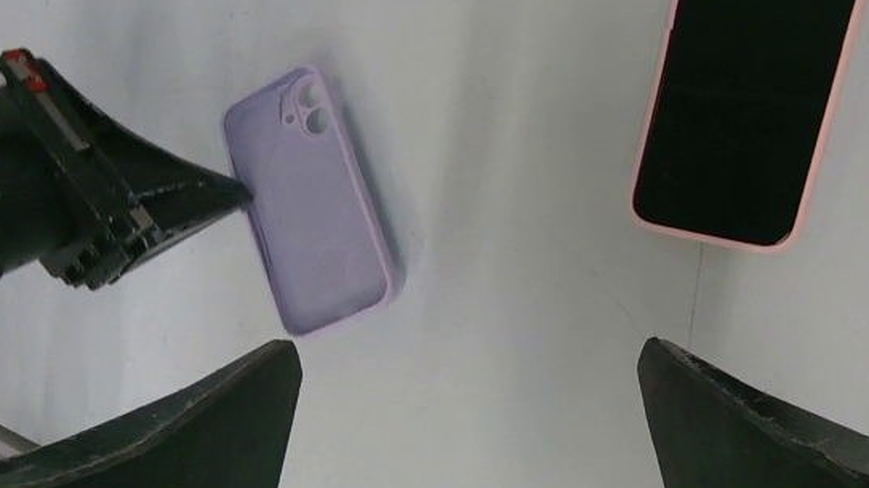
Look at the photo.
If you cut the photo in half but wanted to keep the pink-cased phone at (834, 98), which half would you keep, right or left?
right
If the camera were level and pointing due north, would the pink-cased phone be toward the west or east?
east
